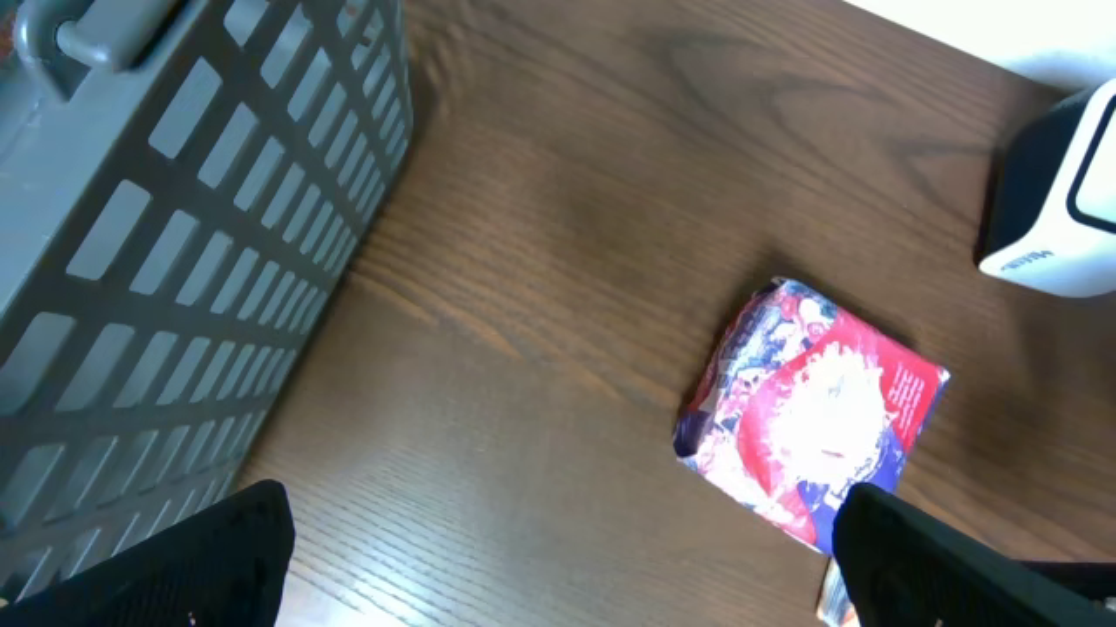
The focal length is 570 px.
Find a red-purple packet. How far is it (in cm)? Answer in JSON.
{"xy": [808, 410], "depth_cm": 32.2}
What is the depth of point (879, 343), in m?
0.34
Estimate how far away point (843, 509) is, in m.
0.10
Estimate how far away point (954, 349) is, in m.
0.40
